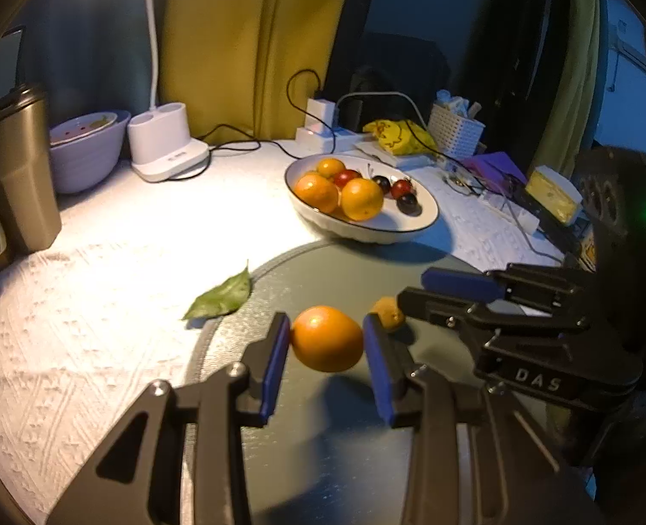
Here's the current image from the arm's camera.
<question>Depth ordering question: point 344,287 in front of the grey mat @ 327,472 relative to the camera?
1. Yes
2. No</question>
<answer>2. No</answer>
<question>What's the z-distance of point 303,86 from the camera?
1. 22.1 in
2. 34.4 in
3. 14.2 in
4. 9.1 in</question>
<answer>3. 14.2 in</answer>
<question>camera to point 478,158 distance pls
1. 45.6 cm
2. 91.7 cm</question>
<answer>1. 45.6 cm</answer>
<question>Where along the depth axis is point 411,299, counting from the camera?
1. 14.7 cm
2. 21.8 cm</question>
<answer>1. 14.7 cm</answer>
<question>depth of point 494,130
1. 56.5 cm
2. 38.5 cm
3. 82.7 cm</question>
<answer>3. 82.7 cm</answer>
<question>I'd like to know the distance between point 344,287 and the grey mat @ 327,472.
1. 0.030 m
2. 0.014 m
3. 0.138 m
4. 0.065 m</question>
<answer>3. 0.138 m</answer>
